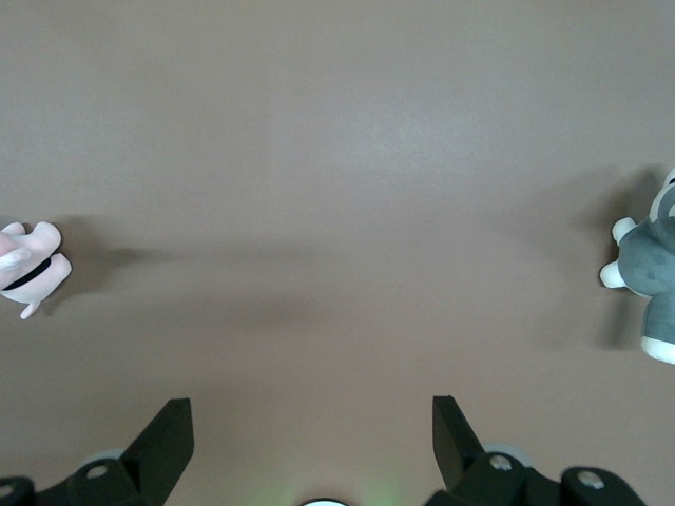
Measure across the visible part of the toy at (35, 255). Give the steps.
Physical span ≈ 12.8 cm
Edges: (35, 226), (35, 309)
Apparent span = 309 - 226 = 83 px
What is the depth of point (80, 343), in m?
0.656
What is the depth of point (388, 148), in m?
0.612
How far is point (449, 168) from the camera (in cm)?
61.7
